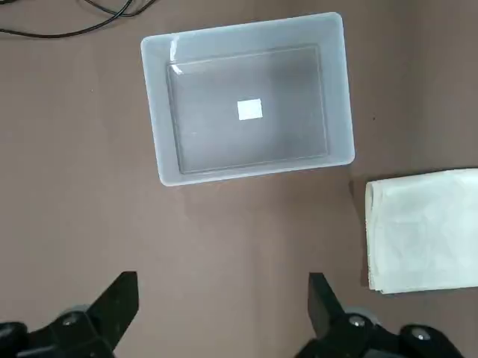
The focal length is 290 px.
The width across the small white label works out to 4.5 cm.
